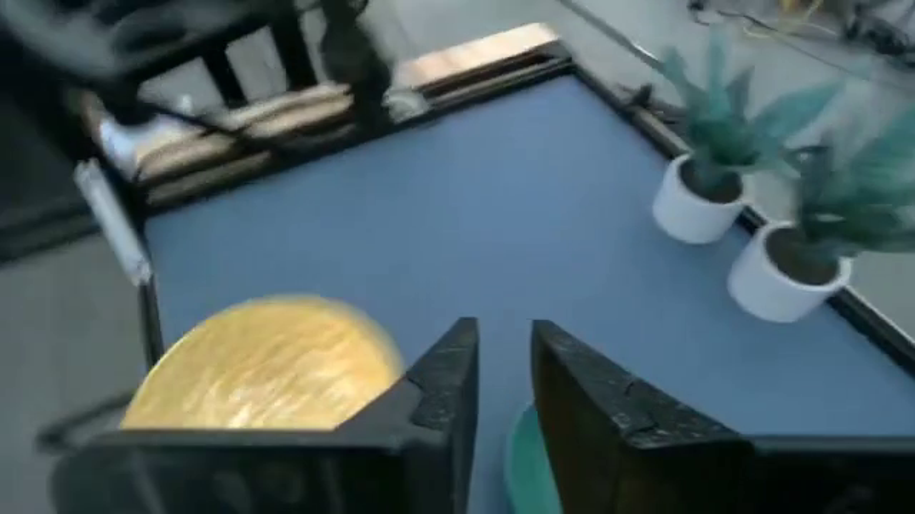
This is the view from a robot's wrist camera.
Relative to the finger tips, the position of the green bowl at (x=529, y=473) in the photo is lower.
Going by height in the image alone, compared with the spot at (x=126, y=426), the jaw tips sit higher.
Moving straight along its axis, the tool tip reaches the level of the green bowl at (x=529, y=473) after 23.9 centimetres.
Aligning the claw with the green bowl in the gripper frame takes 5.2 centimetres right and 28.5 centimetres down.
